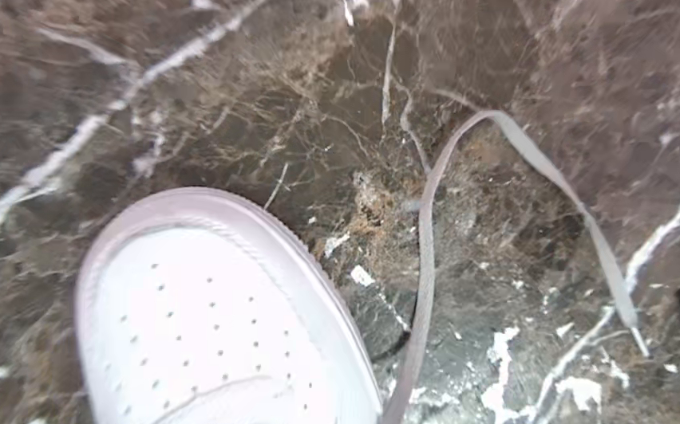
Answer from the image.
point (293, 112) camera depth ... 25.2 cm
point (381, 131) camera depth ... 25.7 cm
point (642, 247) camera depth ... 27.9 cm
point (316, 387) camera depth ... 20.6 cm
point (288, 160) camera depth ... 25.2 cm
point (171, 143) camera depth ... 24.6 cm
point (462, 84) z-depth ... 26.1 cm
